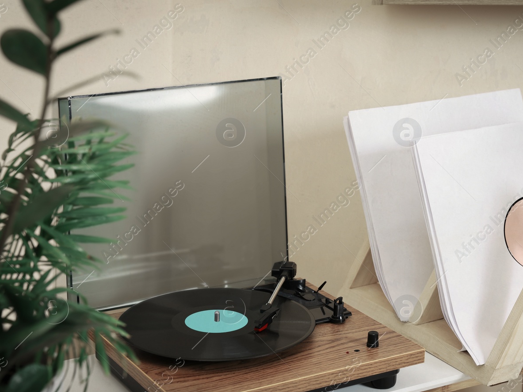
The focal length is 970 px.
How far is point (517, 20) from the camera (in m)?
2.022
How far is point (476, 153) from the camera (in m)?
1.557
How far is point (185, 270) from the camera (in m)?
1.624
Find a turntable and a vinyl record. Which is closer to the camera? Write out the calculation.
Turntable: at (218, 264), depth ~ 166.2 cm
Vinyl record: at (214, 325), depth ~ 140.4 cm
Depths: 140.4 < 166.2
Closer: vinyl record
